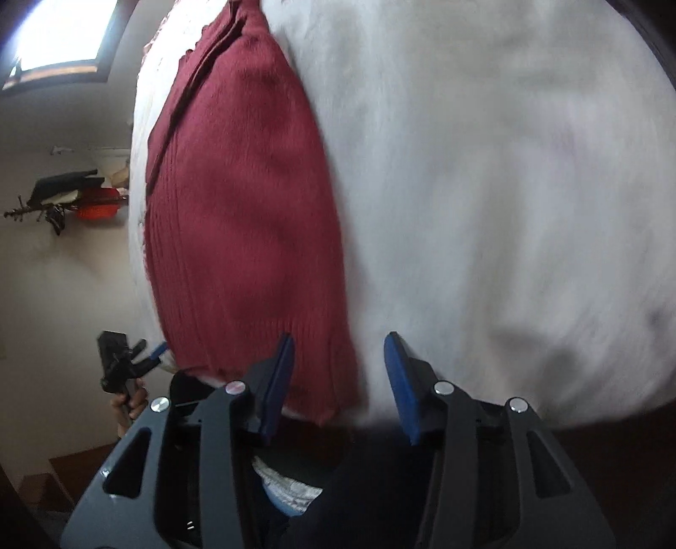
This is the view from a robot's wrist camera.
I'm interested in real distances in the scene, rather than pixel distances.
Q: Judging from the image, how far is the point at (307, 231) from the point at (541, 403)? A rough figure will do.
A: 18 centimetres
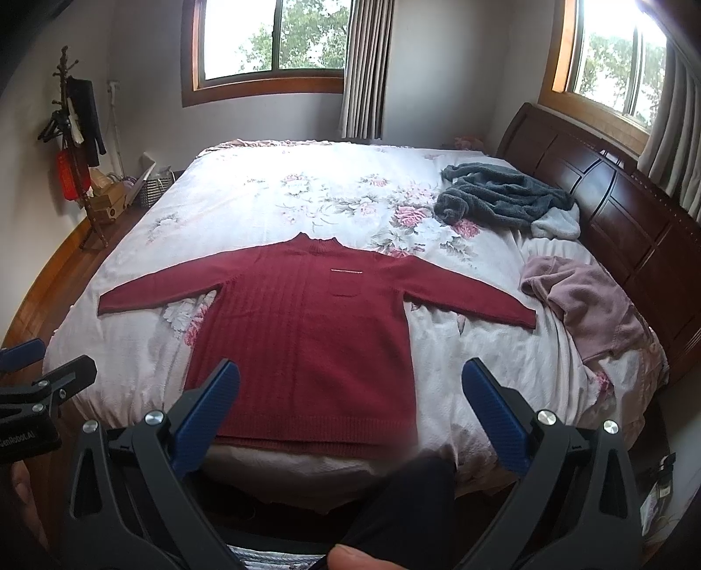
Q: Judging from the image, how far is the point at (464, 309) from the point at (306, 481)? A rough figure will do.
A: 53 centimetres
